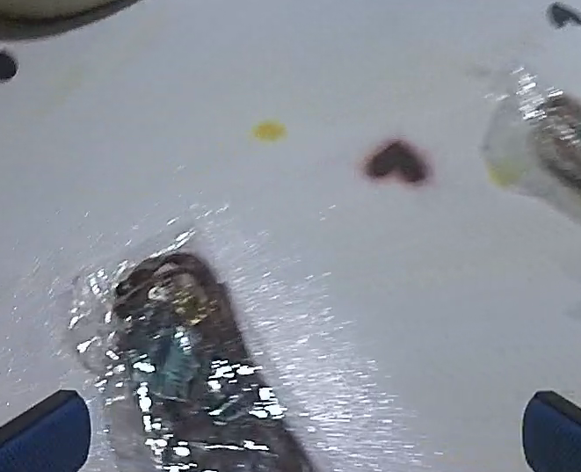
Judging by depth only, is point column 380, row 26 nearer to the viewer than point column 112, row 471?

No

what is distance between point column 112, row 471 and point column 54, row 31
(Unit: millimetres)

255 mm

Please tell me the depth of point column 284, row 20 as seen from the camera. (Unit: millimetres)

364 mm

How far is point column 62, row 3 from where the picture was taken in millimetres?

342 mm

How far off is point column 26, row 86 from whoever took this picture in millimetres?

319 mm

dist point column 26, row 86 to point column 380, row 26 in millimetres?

201 mm

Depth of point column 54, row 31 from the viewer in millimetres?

348 mm

